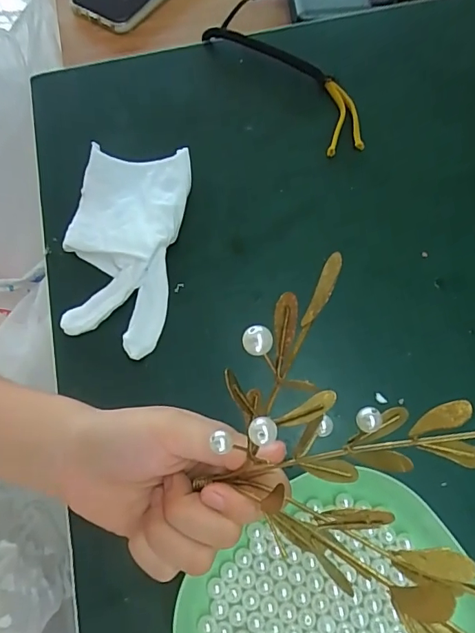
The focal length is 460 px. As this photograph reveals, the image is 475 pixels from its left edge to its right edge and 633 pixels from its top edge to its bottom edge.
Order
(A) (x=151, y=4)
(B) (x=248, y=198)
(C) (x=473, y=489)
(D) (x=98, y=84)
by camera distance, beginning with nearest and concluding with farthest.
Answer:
(C) (x=473, y=489) → (B) (x=248, y=198) → (D) (x=98, y=84) → (A) (x=151, y=4)

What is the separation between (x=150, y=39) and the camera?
0.48 metres

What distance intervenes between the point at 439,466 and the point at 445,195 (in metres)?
0.20

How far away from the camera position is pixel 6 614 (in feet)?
0.99

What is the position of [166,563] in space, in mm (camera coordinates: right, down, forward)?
(-33, 114, 213)

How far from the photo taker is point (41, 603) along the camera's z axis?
33.1 cm

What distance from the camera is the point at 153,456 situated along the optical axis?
0.21 metres

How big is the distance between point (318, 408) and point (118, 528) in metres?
0.14

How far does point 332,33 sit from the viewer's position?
424mm

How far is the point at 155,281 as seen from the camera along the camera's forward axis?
1.045ft

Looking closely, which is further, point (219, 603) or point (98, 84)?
point (98, 84)

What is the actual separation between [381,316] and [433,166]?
13.2cm

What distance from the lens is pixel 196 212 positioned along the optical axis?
350 millimetres

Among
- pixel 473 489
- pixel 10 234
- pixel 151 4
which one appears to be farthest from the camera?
pixel 10 234

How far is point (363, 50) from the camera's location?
0.42 meters

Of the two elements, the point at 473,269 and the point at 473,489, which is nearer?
the point at 473,489

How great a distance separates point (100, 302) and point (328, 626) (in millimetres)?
231

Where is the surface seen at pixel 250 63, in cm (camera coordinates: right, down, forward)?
(1.1, -22.5, 41.1)

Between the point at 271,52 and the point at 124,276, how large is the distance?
0.807 feet

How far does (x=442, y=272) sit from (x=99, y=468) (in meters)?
0.26

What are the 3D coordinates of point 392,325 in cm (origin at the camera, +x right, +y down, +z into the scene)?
(10.3, 0.6, 30.8)

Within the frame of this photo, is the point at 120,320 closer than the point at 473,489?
No

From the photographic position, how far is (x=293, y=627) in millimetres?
236
